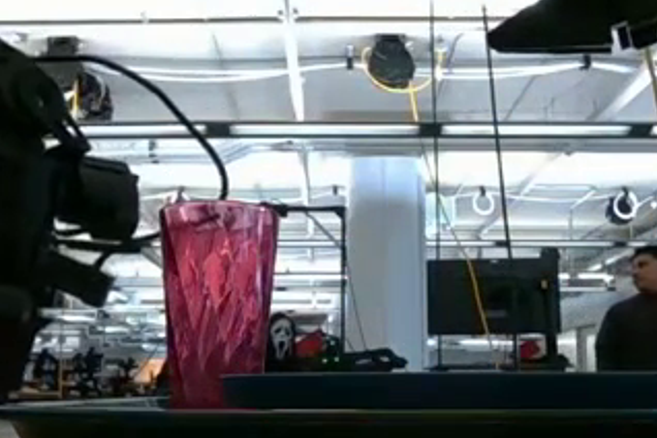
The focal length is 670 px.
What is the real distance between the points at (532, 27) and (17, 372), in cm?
50.6
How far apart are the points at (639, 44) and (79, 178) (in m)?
0.46
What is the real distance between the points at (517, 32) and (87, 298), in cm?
39.4
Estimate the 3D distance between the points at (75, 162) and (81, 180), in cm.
2.2
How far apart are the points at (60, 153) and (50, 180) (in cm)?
3.1
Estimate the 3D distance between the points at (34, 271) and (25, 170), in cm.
8.4
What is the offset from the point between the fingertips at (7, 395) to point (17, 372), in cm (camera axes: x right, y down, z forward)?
0.0, -1.8, 2.0
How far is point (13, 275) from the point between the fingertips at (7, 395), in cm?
10.9
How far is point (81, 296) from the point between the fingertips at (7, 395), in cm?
11.3
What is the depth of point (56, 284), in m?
0.57
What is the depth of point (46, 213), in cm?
57.9
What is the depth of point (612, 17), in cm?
34.4
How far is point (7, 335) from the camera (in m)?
0.56
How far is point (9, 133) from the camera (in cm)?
57.9
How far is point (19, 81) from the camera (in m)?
0.56
